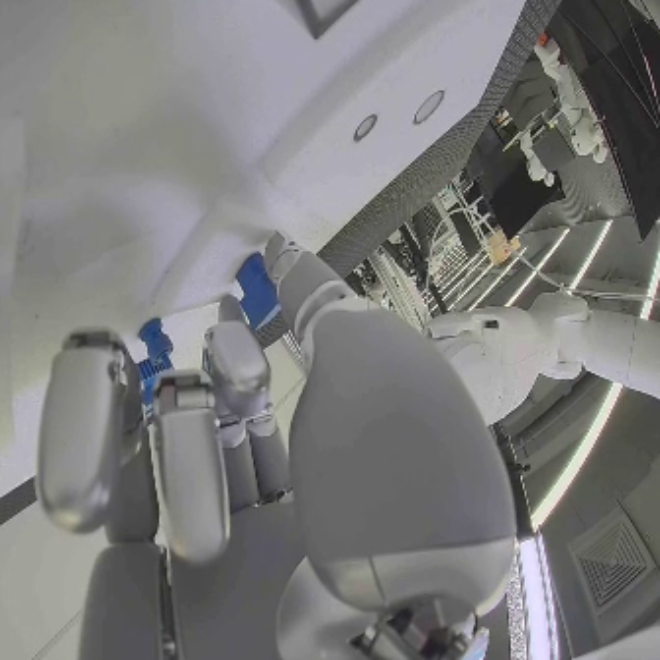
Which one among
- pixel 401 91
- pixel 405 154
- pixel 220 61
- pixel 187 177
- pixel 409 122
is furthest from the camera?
pixel 405 154

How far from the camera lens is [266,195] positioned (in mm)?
106

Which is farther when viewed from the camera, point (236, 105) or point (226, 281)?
point (226, 281)

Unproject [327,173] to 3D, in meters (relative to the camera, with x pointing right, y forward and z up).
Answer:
(-0.001, 0.124, 0.062)

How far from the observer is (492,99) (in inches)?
9.58

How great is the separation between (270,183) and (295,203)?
2.9cm

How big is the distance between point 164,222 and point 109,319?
0.142 ft

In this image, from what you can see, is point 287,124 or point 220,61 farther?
point 287,124

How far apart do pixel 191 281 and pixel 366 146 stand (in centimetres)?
10.3

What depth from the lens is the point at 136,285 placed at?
0.277 feet

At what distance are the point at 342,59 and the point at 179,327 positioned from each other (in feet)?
0.467

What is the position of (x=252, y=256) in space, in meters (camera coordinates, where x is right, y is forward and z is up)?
(-0.042, 0.139, 0.032)

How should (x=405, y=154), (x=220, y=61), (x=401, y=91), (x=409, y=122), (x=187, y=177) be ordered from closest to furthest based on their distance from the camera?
(x=220, y=61)
(x=187, y=177)
(x=401, y=91)
(x=409, y=122)
(x=405, y=154)

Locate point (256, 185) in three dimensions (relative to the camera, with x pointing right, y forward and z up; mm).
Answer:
(-28, 97, 46)

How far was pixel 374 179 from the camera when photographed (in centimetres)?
17.8

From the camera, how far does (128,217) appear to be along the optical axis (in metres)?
0.060

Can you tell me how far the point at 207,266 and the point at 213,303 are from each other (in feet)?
0.149

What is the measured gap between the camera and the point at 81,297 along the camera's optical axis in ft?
0.205

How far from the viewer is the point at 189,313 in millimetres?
141

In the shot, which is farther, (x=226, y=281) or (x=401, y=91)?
(x=226, y=281)

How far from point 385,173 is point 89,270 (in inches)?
7.33

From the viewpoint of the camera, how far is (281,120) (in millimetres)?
78

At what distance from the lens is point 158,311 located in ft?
0.370
